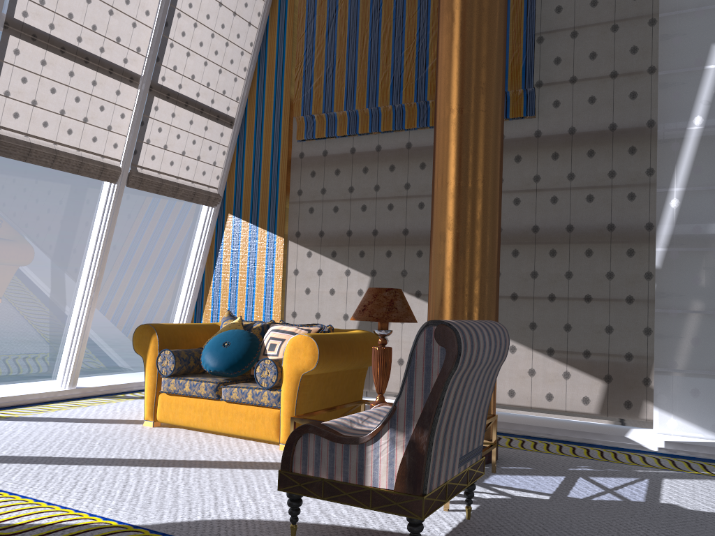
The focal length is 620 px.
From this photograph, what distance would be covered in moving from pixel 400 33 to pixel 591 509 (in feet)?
16.2

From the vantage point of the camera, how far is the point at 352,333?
480cm

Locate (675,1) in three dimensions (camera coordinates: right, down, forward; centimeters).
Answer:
(256, -230, 522)

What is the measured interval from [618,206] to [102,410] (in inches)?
194

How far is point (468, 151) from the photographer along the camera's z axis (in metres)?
4.23

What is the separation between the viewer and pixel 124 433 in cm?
465

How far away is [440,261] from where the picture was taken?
427 centimetres

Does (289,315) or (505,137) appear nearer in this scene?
(505,137)

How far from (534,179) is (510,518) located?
3556mm

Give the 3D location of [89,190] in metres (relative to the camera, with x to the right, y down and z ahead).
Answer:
(-12.78, -3.84, 28.15)

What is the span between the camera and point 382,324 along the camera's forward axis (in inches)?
159

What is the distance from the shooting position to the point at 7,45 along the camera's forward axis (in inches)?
193

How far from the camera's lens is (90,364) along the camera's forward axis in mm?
28688

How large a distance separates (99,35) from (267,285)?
3.01m

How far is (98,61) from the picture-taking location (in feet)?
18.5

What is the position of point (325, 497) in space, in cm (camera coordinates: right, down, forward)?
(-18, 91, 252)

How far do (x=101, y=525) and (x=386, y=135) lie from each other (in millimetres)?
4788

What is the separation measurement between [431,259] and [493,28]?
1.66 meters

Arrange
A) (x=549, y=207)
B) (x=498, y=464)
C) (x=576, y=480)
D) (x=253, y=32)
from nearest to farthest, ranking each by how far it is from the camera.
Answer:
(x=576, y=480) → (x=498, y=464) → (x=549, y=207) → (x=253, y=32)

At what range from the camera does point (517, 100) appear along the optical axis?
19.3 feet

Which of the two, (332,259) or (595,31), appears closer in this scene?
(595,31)

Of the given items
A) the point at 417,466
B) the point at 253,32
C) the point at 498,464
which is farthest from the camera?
the point at 253,32
